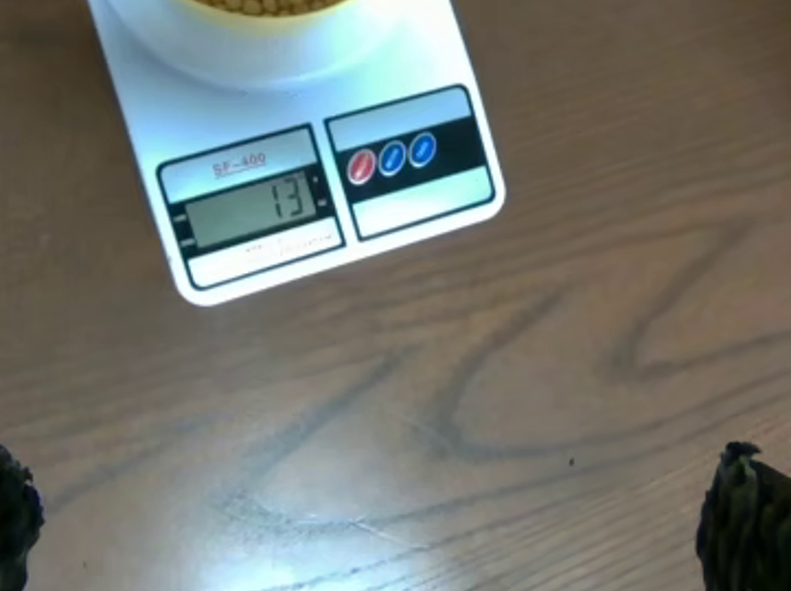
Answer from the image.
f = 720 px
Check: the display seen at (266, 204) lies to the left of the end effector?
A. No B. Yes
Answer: B
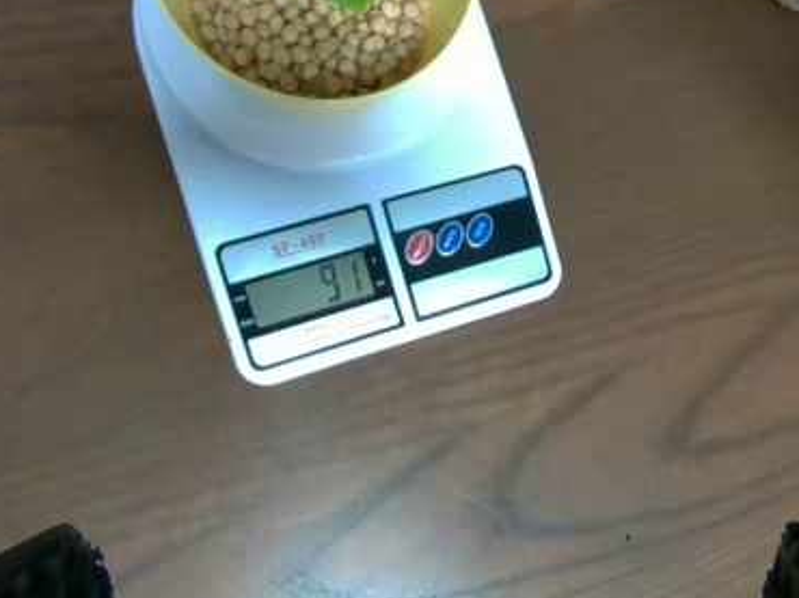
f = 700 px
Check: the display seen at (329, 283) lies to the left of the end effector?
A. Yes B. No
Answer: A
